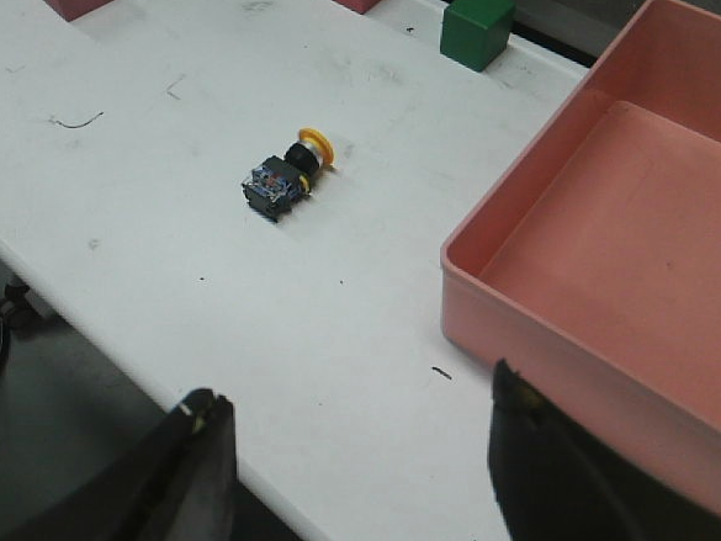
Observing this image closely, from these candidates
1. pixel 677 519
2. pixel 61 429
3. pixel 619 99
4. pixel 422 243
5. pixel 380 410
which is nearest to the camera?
pixel 677 519

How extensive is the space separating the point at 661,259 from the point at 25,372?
1199mm

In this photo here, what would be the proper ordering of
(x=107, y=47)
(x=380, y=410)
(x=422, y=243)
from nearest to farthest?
(x=380, y=410), (x=422, y=243), (x=107, y=47)

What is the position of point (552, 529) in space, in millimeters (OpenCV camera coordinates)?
(26, 36, 85)

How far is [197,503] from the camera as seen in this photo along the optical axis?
0.094 m

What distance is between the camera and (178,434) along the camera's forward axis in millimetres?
91

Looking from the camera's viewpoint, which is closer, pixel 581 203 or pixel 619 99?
pixel 581 203

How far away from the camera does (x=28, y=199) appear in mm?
496

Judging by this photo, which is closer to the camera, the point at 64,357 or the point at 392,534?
the point at 392,534

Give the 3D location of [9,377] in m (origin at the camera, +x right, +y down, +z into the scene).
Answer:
(-0.707, 0.216, 1.219)

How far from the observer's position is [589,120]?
0.500 metres

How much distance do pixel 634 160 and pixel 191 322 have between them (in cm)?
38.1

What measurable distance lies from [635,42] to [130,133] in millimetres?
427

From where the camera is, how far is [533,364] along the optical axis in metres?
0.374

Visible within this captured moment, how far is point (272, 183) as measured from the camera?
1.554ft

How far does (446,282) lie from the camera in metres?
0.368

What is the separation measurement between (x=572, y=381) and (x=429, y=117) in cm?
28.6

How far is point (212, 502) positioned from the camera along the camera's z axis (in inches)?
3.95

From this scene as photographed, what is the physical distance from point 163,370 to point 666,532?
395mm

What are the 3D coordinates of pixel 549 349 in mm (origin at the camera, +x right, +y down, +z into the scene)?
(107, 45, 348)

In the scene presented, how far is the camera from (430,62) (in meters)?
0.588

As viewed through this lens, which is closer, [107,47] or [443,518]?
[443,518]

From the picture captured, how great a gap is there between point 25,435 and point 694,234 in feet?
3.861
